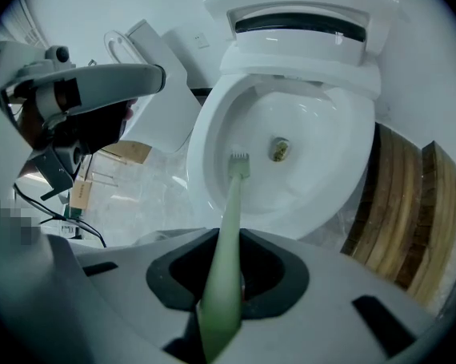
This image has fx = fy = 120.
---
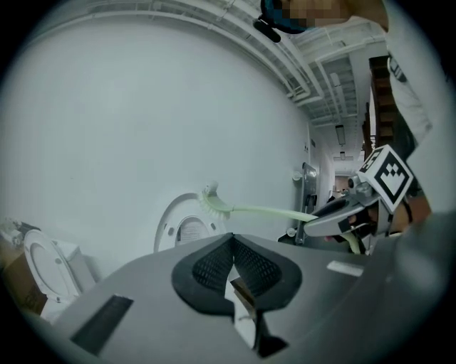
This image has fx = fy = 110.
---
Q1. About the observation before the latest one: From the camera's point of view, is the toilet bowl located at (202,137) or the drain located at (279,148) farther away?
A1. the drain

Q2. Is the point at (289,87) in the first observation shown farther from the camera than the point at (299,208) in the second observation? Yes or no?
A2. no

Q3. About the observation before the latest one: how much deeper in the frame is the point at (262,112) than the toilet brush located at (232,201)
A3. 23.6 centimetres

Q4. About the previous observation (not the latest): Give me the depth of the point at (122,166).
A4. 125.1 centimetres

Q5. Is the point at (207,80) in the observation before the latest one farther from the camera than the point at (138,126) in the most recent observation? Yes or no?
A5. yes

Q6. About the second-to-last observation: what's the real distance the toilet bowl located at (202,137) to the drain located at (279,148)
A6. 34.2 centimetres

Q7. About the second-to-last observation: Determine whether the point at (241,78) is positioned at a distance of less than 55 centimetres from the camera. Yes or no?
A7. yes

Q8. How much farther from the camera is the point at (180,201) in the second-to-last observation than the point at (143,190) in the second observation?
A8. 28.9 centimetres

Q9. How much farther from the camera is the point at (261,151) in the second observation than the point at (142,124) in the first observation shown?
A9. 44.3 centimetres

